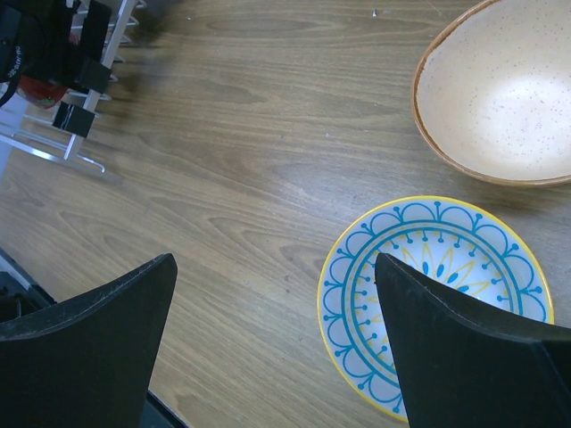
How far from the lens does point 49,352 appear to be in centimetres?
7.1

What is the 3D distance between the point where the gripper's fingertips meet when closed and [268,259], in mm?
163

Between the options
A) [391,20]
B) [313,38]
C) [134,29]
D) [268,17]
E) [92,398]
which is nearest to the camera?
[92,398]

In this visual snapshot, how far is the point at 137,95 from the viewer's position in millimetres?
460

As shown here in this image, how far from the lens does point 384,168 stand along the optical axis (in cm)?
27.3

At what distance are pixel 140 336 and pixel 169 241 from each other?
0.278 m

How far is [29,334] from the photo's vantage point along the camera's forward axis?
6.9 centimetres

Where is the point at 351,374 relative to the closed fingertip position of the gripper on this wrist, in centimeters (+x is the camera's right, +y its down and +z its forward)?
(4.3, 7.3, 5.6)

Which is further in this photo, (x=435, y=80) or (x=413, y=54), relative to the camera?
(x=413, y=54)

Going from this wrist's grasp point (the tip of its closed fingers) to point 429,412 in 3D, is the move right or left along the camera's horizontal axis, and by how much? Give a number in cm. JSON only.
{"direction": "right", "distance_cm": 4.4}

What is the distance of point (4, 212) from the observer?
1.968 ft

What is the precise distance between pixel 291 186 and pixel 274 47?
0.152 metres

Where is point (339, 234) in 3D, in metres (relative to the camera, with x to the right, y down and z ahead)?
(0.041, 0.015, 0.282)

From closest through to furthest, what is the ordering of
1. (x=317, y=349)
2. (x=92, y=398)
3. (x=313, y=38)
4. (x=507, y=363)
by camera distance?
1. (x=507, y=363)
2. (x=92, y=398)
3. (x=317, y=349)
4. (x=313, y=38)

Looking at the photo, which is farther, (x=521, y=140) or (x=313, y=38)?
(x=313, y=38)

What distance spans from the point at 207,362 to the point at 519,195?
287mm

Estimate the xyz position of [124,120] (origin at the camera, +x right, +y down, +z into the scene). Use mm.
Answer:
(-218, -127, 465)

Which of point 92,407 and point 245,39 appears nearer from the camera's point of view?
point 92,407

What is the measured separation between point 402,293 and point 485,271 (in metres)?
0.128

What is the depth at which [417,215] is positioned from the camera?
21.1 centimetres

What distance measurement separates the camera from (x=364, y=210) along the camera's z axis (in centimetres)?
27.5

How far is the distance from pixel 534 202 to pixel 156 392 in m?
0.367

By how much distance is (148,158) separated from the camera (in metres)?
0.424

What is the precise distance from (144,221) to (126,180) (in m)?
0.072

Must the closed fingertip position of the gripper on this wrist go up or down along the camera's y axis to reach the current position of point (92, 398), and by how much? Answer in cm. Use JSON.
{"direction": "down", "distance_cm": 2.6}

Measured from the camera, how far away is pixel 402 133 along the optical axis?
0.271 m

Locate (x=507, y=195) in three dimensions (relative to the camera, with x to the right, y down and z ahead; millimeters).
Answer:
(144, -13, 227)
